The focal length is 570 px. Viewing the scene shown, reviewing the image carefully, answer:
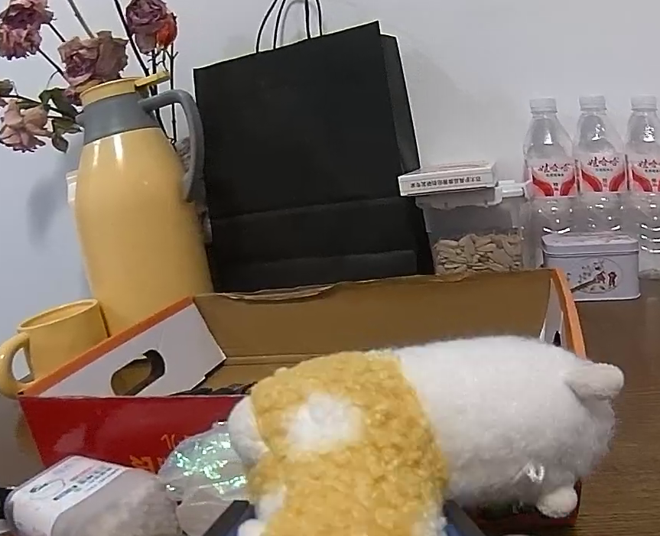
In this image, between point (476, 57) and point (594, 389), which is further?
point (476, 57)

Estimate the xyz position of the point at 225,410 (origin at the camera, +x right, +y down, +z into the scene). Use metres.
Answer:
(-0.050, 0.066, 0.261)

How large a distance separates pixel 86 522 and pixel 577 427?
0.209 m

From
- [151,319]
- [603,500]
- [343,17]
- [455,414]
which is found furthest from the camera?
[343,17]

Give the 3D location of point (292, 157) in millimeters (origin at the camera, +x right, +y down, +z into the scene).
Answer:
(-44, -132, 664)

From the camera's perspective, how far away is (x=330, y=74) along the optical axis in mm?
625

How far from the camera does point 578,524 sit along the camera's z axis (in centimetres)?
22.4

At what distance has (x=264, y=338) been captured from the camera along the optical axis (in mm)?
509

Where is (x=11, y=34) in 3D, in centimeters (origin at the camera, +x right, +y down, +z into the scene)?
(-42.4, -33.8, 64.1)

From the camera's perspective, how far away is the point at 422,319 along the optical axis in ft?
1.505

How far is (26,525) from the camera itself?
0.231 m

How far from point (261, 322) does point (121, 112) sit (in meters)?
0.290

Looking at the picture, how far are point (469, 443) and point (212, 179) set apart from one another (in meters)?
0.627

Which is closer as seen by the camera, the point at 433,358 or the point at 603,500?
the point at 433,358

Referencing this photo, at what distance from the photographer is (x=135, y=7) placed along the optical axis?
59.7 cm

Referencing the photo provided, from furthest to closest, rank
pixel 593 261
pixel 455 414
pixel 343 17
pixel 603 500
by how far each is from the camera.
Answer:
pixel 343 17, pixel 593 261, pixel 603 500, pixel 455 414

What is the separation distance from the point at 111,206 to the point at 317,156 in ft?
0.777

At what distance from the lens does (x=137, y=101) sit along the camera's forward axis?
59.1 cm

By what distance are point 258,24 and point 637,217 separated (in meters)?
0.555

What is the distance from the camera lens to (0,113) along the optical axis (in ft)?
3.022

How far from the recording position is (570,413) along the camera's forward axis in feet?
0.465

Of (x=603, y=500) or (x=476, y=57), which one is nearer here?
(x=603, y=500)

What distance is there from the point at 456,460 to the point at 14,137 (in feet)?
2.284
